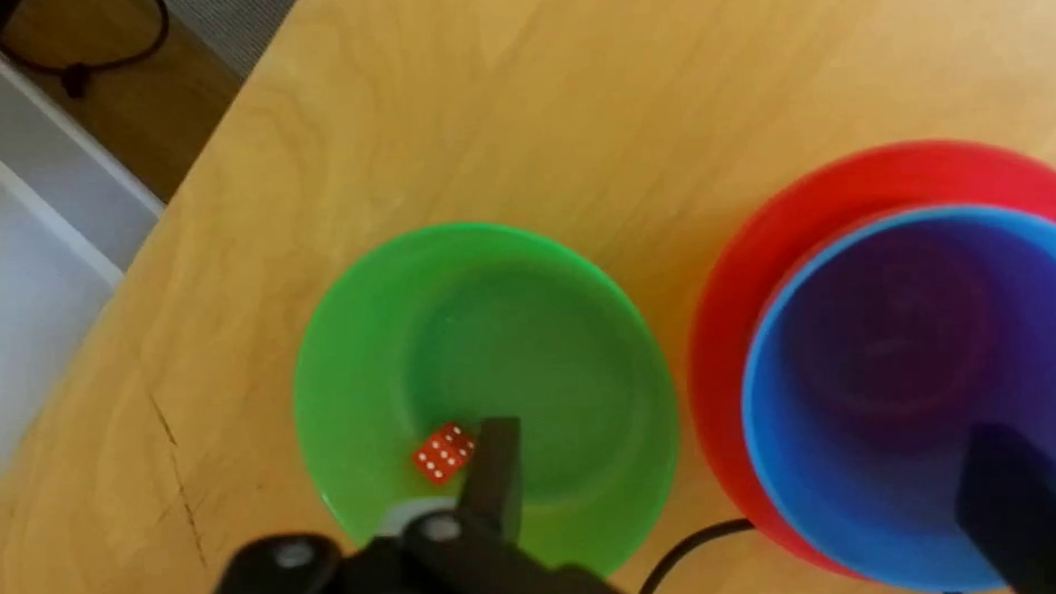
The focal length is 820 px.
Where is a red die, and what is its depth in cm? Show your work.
Position in the image: (448, 449)
Opposite edges: (423, 474), (464, 433)
Apparent span = √((464 − 423)² + (474 − 433)²) = 58 px
Physical span ≈ 2.0 cm
Distance from the camera = focal length × physical span ÷ apparent span = 820 × 2.0 ÷ 58 = 28.3 cm
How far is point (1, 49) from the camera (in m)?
1.156
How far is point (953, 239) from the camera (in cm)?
24.1
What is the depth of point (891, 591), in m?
0.283
